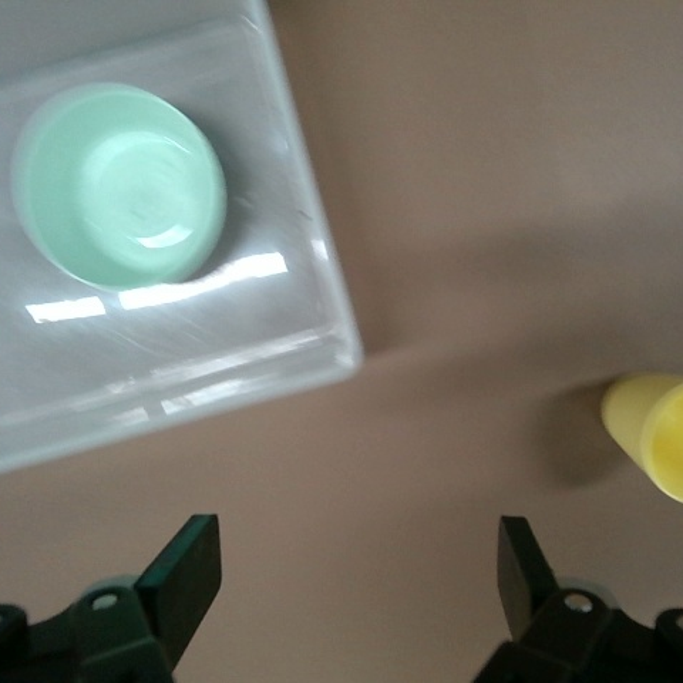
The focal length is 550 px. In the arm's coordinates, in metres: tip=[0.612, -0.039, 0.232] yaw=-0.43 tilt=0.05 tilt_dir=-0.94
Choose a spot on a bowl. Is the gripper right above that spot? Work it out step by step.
Bowl: pixel (120, 184)
Spot straight below the gripper: (365, 398)
Error right in the picture ~ -0.161 m
Error up in the picture ~ 0.152 m
Picture right, in the arm's axes = (cos(yaw), sin(yaw)) = (cos(-0.43), sin(-0.43)) = (0.909, -0.417)
Picture up, in the arm's axes = (-sin(yaw), cos(yaw)) = (0.417, 0.909)
Move = error right * picture right + error up * picture up = -0.161 * (0.909, -0.417) + 0.152 * (0.417, 0.909) = (-0.083, 0.205) m
New position = tip + move = (0.612, -0.039) + (-0.083, 0.205) = (0.529, 0.166) m
Length of the move = sqrt((-0.083)**2 + 0.205**2) = 0.221 m
Lined up (within 0.02 m)? 0.221 >= 0.02, so no
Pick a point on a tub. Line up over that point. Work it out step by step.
Tub: pixel (306, 214)
Spot straight below the gripper: (365, 398)
Error right in the picture ~ -0.037 m
Error up in the picture ~ 0.129 m
Picture right, in the arm's axes = (cos(yaw), sin(yaw)) = (cos(-0.43), sin(-0.43)) = (0.909, -0.417)
Picture up, in the arm's axes = (-sin(yaw), cos(yaw)) = (0.417, 0.909)
Move = error right * picture right + error up * picture up = -0.037 * (0.909, -0.417) + 0.129 * (0.417, 0.909) = (0.020, 0.133) m
New position = tip + move = (0.612, -0.039) + (0.020, 0.133) = (0.632, 0.094) m
Length of the move = sqrt(0.020**2 + 0.133**2) = 0.134 m
Lined up to begin with (within 0.02 m)? 0.134 >= 0.02, so no
